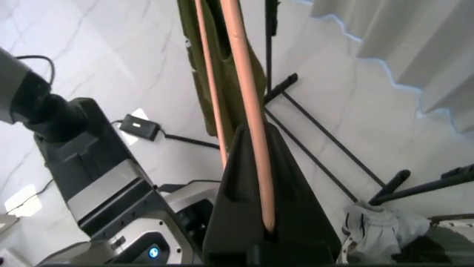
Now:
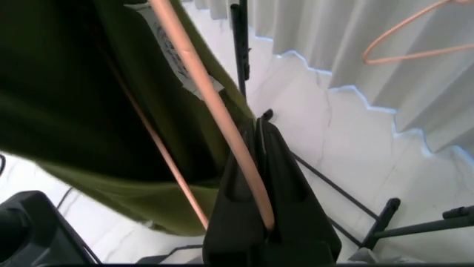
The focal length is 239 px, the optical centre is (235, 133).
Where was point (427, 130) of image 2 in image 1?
[454, 111]
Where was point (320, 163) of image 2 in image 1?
[336, 129]
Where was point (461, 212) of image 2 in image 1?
[458, 171]
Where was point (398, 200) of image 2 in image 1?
[408, 172]
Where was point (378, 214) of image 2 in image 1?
[385, 183]
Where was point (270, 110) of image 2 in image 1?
[295, 75]
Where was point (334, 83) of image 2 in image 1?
[362, 53]
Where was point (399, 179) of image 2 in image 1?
[414, 153]
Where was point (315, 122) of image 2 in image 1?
[339, 90]
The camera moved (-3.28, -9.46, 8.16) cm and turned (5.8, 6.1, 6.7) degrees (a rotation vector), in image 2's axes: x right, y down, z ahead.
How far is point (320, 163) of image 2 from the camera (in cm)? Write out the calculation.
In image 1: (336, 129)
Lens distortion: small
Without the rotation = (336, 129) rotated by (-5.8, -6.1, -6.7) degrees = (308, 143)
Parallax in y = 143 - 163 = -20 px
Pixels from centre = 143 - 133 = 10 px
Depth = (focal length · move down - pixels from centre · move ahead) / parallax = (239 · (-9.46) - 10 · 8.16) / (-20) = (-2260.94 - 81.6) / (-20) = -2342.54 / (-20) = 117.1 cm
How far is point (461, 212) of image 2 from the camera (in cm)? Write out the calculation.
In image 1: (458, 171)
Lens distortion: too large to triangulate
Depth by eye ≈ 55.7 cm
